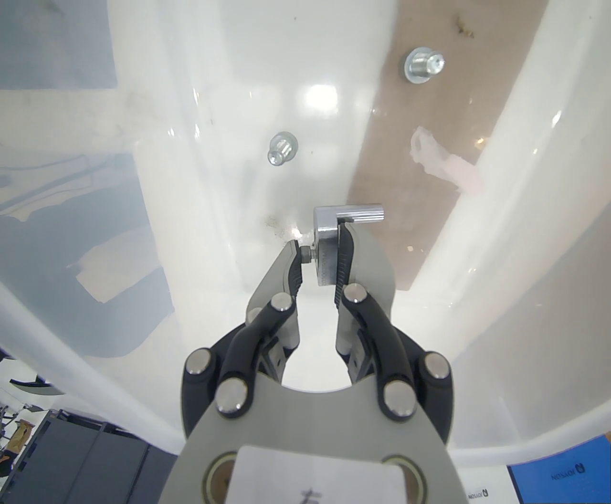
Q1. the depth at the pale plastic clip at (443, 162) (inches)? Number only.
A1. 4.6

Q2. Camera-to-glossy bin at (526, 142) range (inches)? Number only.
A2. 4.3

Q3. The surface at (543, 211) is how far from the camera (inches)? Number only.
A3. 5.3

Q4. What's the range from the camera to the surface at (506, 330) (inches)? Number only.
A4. 7.5

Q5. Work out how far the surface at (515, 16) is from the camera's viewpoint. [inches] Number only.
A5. 3.1

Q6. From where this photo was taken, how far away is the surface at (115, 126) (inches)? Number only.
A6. 4.1

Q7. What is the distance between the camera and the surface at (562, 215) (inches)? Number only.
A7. 5.3

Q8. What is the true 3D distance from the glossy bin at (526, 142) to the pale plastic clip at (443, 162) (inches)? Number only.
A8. 1.6

